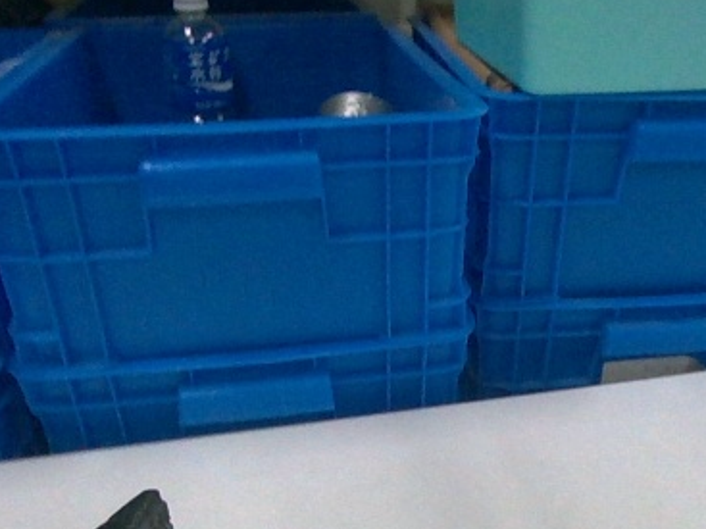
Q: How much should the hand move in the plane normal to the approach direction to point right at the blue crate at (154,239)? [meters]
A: It's 0.173 meters left and 0.115 meters down in the gripper's frame.
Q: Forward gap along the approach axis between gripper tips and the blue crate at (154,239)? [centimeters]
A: 36.4 centimeters forward.
